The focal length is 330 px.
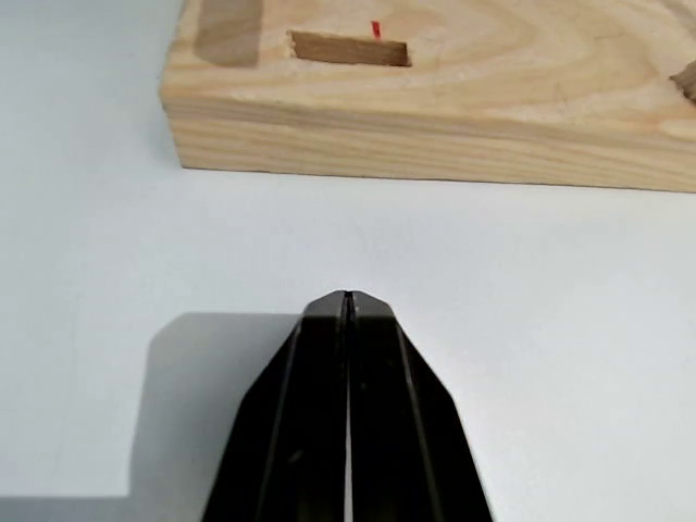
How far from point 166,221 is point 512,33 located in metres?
0.154

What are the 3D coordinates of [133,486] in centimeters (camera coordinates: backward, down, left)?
(-8.2, 5.1, 5.3)

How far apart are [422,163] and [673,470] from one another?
0.131 meters

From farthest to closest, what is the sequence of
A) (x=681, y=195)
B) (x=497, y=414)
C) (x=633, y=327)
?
(x=681, y=195) > (x=633, y=327) > (x=497, y=414)

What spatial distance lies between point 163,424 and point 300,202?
8.2cm

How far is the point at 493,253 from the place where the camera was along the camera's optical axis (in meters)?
0.125

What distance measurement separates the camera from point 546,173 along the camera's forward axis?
0.452ft

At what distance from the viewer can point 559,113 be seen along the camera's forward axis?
12.0 cm

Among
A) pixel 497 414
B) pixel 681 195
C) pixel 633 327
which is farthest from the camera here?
pixel 681 195

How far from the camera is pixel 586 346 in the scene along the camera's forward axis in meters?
0.116

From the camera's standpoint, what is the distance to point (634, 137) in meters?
0.126

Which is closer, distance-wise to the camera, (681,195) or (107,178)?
(107,178)

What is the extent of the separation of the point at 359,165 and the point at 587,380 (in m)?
0.110

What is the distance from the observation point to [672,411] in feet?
0.361

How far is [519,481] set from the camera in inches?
3.70

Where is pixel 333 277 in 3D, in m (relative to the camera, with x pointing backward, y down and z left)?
(-0.112, -0.001, 0.005)

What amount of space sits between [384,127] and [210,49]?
0.062 m

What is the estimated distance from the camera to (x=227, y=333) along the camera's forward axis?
0.101 m

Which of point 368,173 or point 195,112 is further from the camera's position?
point 368,173

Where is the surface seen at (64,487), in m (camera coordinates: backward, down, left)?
(-0.080, 0.051, 0.069)

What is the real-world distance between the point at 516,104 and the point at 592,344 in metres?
0.089

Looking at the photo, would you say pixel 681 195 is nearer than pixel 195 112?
No

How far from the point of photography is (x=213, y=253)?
110mm
